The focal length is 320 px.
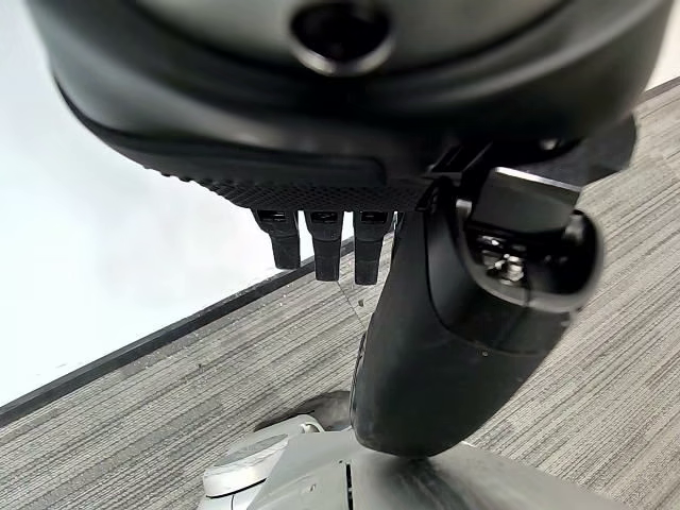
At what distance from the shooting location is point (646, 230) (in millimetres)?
709

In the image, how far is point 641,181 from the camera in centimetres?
73.8

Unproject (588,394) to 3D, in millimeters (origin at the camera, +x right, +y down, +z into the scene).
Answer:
(434, 239, 599)

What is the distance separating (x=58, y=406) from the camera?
0.507 meters

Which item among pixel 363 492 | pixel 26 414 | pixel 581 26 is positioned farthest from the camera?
pixel 26 414

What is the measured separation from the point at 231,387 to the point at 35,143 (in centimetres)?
42.1

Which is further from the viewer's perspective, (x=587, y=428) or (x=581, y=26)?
(x=587, y=428)

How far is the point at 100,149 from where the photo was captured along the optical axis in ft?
0.888

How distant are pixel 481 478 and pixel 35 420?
2.294 feet

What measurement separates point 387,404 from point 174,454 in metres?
0.578

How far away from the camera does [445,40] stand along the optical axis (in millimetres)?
42

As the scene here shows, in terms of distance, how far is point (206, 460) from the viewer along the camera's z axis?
0.513 m

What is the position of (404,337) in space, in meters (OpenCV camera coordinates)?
(0.011, 0.017, 0.076)

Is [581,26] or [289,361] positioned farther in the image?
[289,361]

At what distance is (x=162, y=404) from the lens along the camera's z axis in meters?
0.524

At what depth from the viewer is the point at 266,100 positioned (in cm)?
4.8

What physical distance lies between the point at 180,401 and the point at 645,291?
3.031 feet

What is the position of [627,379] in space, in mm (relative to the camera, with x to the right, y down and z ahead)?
(524, 218, 616)

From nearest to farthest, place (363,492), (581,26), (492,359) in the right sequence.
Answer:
1. (581,26)
2. (492,359)
3. (363,492)

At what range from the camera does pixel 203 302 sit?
546 millimetres

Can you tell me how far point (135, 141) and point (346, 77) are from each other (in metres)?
0.039

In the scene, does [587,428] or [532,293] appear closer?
[532,293]

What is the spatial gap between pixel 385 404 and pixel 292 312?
19.92 inches
